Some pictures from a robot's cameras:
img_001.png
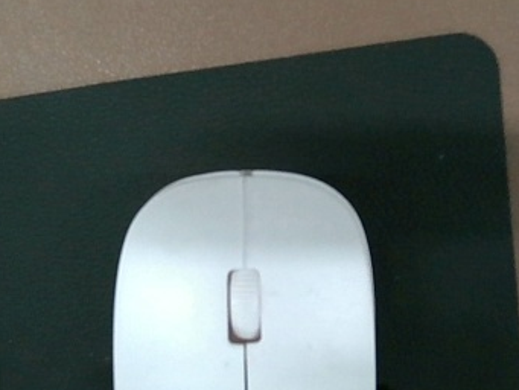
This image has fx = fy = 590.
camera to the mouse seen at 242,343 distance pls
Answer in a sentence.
Along the camera's viewing axis, the mouse seen at 242,343 is 12.2 centimetres out.

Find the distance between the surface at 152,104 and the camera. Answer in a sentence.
In this image, the depth of the surface at 152,104 is roughly 16.8 centimetres.

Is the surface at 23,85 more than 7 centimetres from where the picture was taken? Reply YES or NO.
YES

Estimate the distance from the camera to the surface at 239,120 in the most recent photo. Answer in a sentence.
The surface at 239,120 in the most recent photo sits 16.6 centimetres from the camera.

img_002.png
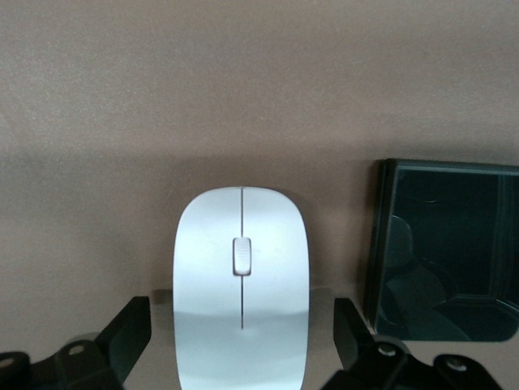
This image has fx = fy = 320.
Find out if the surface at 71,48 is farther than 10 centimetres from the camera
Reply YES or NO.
YES

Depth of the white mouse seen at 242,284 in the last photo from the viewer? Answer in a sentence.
The distance between the lens and the white mouse seen at 242,284 in the last photo is 12.5 centimetres.

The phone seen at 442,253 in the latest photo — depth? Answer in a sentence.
Relative to the camera, the phone seen at 442,253 in the latest photo sits at a depth of 13.8 centimetres.

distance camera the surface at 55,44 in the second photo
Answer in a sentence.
The distance from the camera to the surface at 55,44 in the second photo comes out to 12.7 centimetres.

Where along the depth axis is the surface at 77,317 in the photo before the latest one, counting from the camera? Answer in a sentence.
The depth of the surface at 77,317 in the photo before the latest one is 17.6 centimetres.

